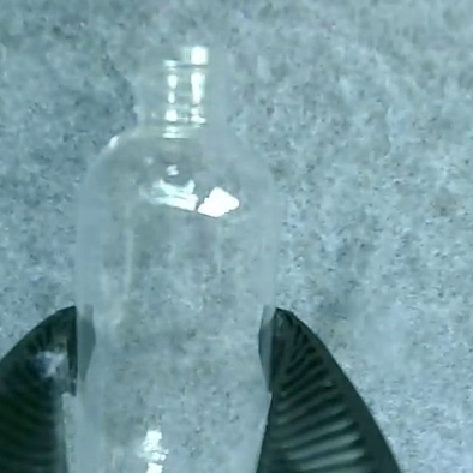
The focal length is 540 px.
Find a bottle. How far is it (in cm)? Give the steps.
Pixel: (178, 204)
Edges: (77, 278), (274, 279)
Span in the image = √((274 − 77)² + (279 − 278)²) = 197 px
Physical span ≈ 5.5 cm
Depth = focal length × physical span ÷ span in the image = 540 × 5.5 ÷ 197 = 15.1 cm
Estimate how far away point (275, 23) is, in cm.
14.1
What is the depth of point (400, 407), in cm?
17.7
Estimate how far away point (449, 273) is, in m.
0.17
